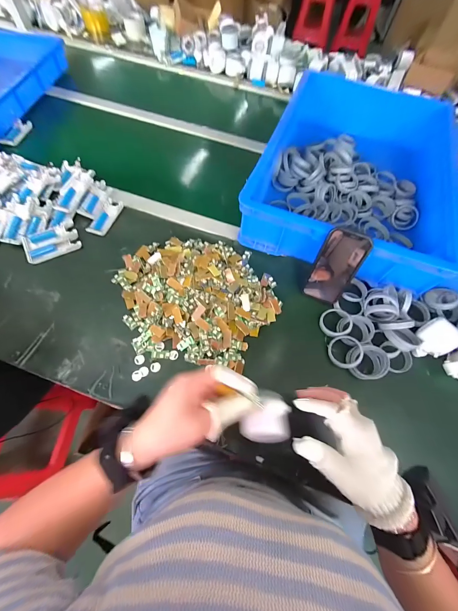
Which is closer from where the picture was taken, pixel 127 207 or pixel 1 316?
pixel 1 316

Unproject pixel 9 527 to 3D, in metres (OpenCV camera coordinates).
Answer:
(-0.227, 0.230, 0.259)

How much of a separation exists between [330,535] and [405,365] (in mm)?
340

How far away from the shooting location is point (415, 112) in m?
0.706

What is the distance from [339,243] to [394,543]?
41.1cm

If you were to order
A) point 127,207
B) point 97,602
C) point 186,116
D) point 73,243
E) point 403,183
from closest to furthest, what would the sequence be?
point 97,602 → point 73,243 → point 127,207 → point 403,183 → point 186,116

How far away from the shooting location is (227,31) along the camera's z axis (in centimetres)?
96.9

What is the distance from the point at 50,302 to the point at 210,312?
0.317 meters

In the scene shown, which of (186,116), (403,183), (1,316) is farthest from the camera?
(186,116)

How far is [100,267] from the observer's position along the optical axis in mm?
539

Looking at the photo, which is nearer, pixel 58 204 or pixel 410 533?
pixel 410 533

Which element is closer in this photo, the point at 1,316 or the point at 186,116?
the point at 1,316

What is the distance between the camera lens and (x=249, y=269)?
55.0 centimetres

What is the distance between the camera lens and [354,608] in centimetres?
20.6

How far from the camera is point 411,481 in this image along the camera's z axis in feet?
1.001

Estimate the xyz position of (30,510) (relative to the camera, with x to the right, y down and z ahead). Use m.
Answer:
(-0.215, 0.222, 0.271)

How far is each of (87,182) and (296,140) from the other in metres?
0.601

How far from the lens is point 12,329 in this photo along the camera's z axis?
0.464 meters

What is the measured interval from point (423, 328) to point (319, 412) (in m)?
0.328

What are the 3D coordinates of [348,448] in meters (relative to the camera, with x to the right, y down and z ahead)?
(0.138, 0.165, 0.289)

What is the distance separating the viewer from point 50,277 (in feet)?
1.696

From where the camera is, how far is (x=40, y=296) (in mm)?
497

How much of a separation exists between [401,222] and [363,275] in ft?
0.742
